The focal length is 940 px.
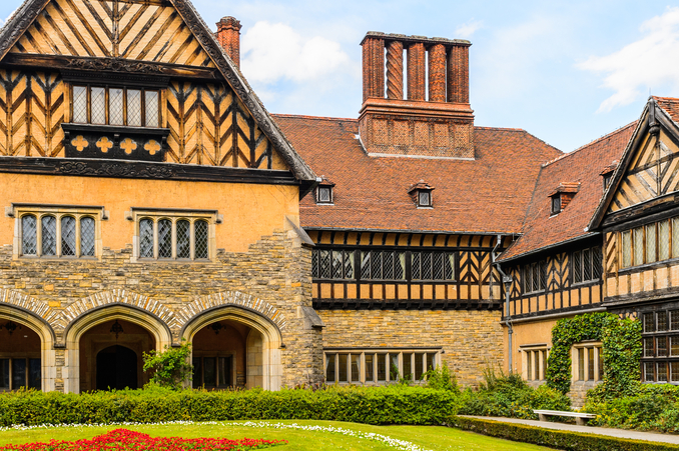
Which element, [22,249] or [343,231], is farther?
[343,231]

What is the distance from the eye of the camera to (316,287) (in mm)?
30637

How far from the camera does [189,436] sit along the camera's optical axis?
709 inches

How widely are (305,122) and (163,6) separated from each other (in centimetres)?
1123

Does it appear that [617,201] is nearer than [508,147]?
Yes

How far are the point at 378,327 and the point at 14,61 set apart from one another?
47.0 feet

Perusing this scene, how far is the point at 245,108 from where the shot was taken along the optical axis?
82.2 ft

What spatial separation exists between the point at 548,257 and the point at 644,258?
237 inches

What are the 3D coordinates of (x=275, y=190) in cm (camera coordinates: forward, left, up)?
(2528, 172, 95)

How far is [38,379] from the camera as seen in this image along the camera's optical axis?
2571 cm

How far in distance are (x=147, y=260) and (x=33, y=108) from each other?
15.9 ft

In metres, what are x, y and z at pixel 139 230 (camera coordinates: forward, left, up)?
(24.41, 5.20, -0.13)

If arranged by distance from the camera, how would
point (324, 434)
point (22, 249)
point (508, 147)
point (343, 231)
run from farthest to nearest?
point (508, 147) > point (343, 231) > point (22, 249) > point (324, 434)

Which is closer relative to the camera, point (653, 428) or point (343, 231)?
point (653, 428)

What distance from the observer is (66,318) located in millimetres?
23501

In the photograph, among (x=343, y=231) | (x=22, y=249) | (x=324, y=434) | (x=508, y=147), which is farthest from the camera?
(x=508, y=147)

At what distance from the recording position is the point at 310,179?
25071 millimetres

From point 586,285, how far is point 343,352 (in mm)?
8461

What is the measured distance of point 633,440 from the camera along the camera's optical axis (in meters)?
16.4

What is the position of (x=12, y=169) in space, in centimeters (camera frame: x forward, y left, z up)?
(2345, 819, 141)

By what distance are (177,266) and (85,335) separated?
3.58 m

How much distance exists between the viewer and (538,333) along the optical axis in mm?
29887

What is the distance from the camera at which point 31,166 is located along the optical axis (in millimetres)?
23582
